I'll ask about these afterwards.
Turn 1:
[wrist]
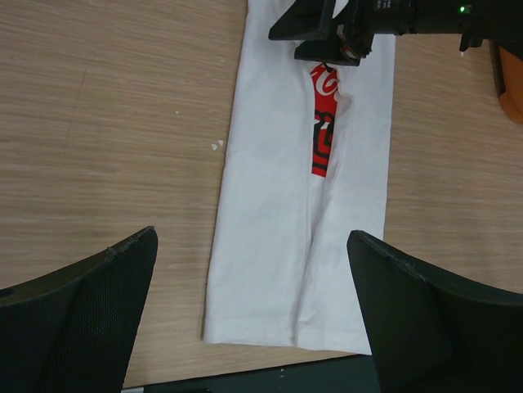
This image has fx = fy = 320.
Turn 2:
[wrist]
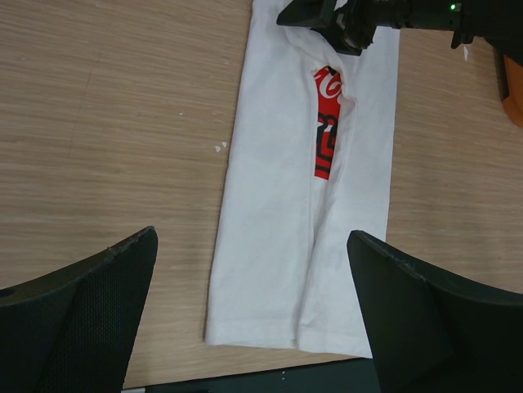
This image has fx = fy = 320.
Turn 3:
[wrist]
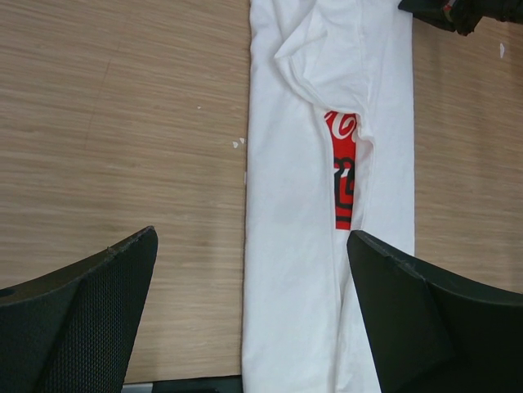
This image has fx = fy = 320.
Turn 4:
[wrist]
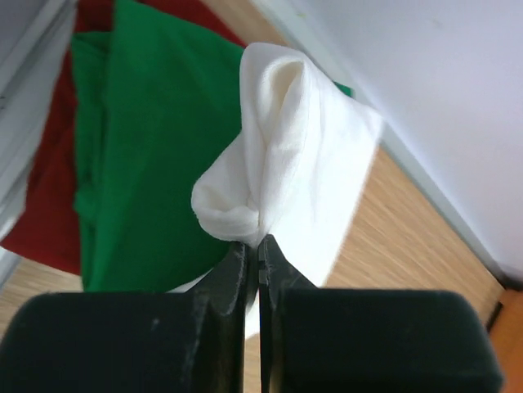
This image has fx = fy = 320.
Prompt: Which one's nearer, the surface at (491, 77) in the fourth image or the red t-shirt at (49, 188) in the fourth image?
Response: The red t-shirt at (49, 188) in the fourth image.

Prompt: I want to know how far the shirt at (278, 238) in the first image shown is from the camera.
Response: 402 mm.

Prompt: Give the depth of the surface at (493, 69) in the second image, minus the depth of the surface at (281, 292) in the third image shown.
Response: 241 mm.

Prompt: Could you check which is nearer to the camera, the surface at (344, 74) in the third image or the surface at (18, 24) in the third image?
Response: The surface at (18, 24) in the third image.

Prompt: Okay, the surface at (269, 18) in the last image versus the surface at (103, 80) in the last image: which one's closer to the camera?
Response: The surface at (103, 80) in the last image.

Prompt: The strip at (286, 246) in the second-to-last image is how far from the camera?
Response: 387 mm.

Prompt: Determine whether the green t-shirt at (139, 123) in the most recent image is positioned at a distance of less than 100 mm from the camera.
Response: No.

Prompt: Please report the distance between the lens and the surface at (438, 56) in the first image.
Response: 569 mm.

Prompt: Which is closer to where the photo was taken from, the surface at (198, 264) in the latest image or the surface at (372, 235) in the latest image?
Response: The surface at (198, 264) in the latest image.

